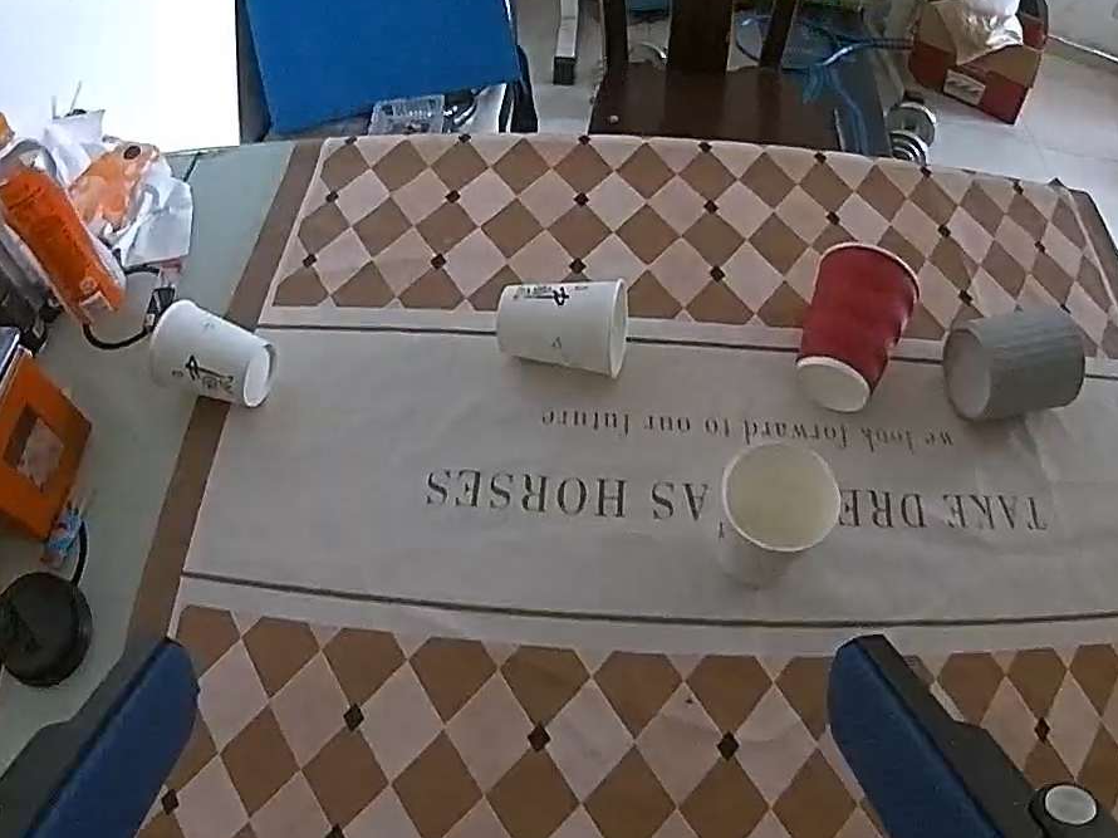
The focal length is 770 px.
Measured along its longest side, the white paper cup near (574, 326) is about 9.8 cm.
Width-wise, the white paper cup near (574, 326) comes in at 6.0 cm.
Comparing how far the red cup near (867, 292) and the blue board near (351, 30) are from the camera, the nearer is the red cup.
